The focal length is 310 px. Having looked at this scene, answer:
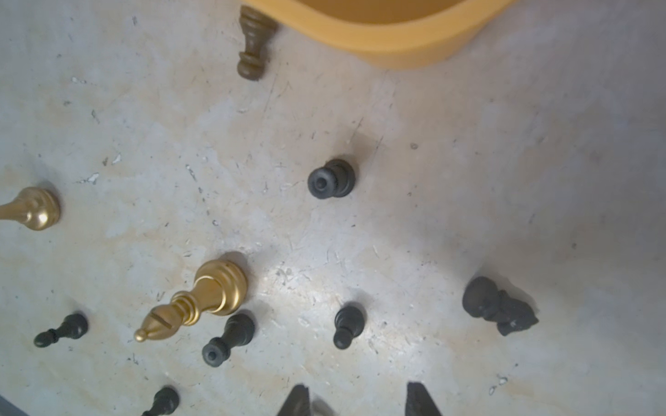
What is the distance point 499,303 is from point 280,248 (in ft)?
0.358

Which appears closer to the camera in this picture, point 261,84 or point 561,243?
point 561,243

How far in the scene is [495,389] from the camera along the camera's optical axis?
145 mm

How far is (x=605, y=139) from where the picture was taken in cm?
11.7

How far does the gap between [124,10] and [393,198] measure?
0.170 m

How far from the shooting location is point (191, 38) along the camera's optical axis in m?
0.165

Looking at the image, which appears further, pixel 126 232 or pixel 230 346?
pixel 126 232

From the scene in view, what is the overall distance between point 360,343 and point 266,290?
0.058 metres

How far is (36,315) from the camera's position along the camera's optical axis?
23.2 cm

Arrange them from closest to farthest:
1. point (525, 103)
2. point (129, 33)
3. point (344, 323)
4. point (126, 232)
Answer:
point (525, 103) → point (344, 323) → point (129, 33) → point (126, 232)

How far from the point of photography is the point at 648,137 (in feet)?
0.368

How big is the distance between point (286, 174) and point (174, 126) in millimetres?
69

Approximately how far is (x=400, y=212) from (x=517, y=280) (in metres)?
0.060

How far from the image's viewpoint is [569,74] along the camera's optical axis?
0.117m

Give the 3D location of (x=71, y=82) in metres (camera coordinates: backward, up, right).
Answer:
(-0.191, 0.067, -0.149)

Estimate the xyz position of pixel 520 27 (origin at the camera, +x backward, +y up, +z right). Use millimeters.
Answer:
(-120, 69, 77)

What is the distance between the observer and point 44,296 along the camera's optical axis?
0.741ft

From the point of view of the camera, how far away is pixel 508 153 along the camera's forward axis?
12.8 centimetres

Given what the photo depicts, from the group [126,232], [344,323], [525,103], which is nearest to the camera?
[525,103]

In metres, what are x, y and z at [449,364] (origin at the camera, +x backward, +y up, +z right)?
(-0.150, -0.074, 0.059)

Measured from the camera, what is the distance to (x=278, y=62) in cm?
15.3

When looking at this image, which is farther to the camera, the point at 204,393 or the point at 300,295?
the point at 204,393

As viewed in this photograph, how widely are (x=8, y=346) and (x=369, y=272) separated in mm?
277
